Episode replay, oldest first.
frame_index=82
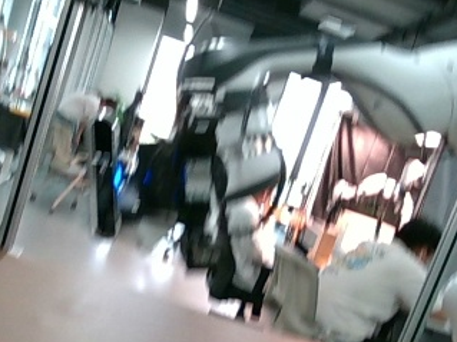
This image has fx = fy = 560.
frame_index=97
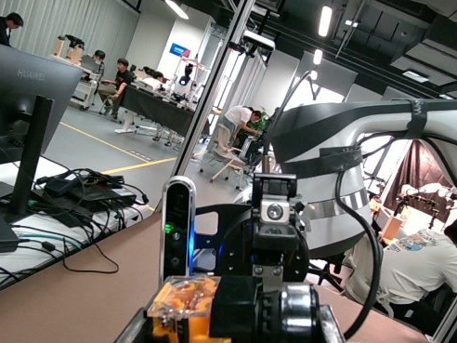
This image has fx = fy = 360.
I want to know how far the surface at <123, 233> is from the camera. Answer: 119.2 centimeters
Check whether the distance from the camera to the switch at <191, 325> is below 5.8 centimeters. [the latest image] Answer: nope
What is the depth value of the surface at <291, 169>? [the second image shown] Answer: 40.1 centimeters
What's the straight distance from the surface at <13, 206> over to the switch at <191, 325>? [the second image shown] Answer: 103.8 centimeters
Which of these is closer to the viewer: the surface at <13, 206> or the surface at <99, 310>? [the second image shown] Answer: the surface at <99, 310>
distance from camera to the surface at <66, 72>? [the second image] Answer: 111.0 centimeters
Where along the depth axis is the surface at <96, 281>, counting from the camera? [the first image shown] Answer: 156.3 centimeters
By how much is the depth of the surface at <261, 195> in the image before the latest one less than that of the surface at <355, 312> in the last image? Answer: 81.3 centimeters
